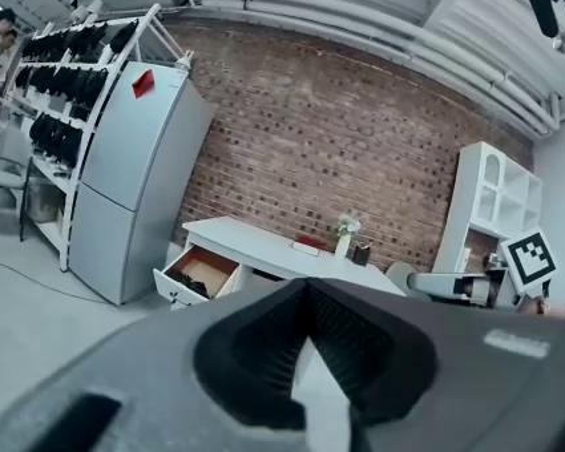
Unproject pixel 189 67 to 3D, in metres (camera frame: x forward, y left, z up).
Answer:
(0.975, 0.633, 0.980)

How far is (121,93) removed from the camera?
0.90 m

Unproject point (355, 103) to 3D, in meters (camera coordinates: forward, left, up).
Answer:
(1.363, -0.598, 0.993)

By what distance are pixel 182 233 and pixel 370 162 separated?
5.389ft

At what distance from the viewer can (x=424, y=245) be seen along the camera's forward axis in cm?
146.5

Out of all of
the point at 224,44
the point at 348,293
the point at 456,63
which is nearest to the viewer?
the point at 348,293

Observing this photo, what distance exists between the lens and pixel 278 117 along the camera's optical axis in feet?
4.73

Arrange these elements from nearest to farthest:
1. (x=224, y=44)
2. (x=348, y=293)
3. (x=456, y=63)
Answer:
1. (x=348, y=293)
2. (x=456, y=63)
3. (x=224, y=44)

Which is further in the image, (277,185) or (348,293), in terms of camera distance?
(277,185)

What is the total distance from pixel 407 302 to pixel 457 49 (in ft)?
6.42

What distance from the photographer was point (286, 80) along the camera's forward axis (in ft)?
4.56

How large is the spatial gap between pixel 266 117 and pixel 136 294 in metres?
1.65

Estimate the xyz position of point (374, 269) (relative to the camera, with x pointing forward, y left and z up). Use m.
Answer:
(1.388, -0.655, -0.334)

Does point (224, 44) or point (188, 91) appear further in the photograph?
point (224, 44)

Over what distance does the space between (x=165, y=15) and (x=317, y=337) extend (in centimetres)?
301.1

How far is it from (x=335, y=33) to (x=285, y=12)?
0.47 m

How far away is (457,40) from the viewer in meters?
0.91

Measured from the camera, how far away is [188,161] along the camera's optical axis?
1373 millimetres

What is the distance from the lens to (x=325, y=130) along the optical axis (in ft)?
4.67

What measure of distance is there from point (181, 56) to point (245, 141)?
1027 mm

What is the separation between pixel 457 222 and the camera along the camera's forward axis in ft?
4.00

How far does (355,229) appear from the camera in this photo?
129.8 cm
